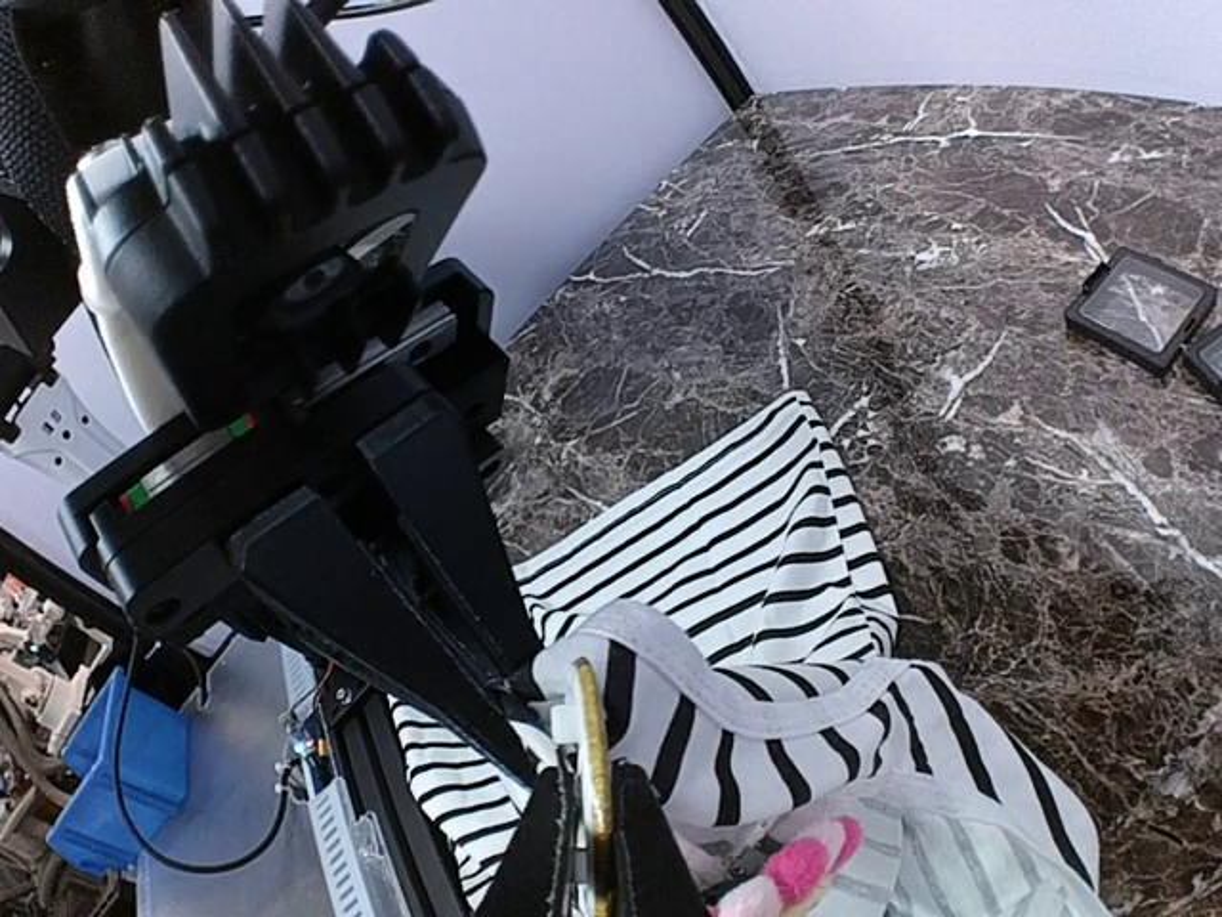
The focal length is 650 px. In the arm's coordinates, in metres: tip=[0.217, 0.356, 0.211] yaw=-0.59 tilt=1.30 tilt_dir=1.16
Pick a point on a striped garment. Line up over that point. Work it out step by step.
Striped garment: pixel (774, 705)
Where the gripper would land: (719, 839)
Gap right in the picture ≈ 0.014 m
Gap up in the picture ≈ 0.031 m
Picture right, in the arm's axes = (cos(yaw), sin(yaw)) = (cos(-0.59), sin(-0.59)) = (0.831, -0.556)
Picture up, in the arm's axes = (-sin(yaw), cos(yaw)) = (0.556, 0.831)
Move = gap right · picture right + gap up · picture up = 0.014 · (0.831, -0.556) + 0.031 · (0.556, 0.831) = (0.029, 0.018) m
Target = tip + move = (0.217, 0.356) + (0.029, 0.018) = (0.246, 0.374) m
Length of the move = √(0.029² + 0.018²) = 0.034 m
Lined up to begin with (within 0.02 m)? 0.034 ≥ 0.02, so no
